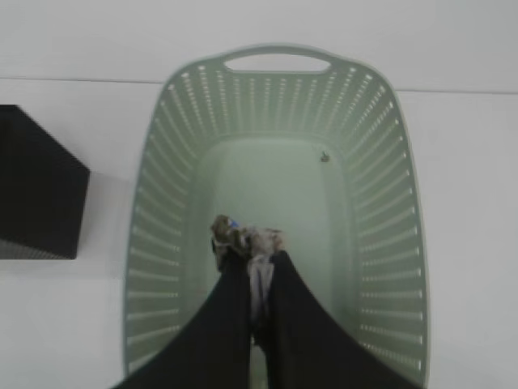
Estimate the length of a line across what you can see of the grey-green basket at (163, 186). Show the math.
True span ≈ 15.5 cm
Edge pixels: (133, 207), (420, 218)
Apparent span = sqrt((420 - 133)^2 + (218 - 207)^2) = 287 px
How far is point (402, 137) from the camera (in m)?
0.23
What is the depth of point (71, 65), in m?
0.34
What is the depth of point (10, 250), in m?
0.24
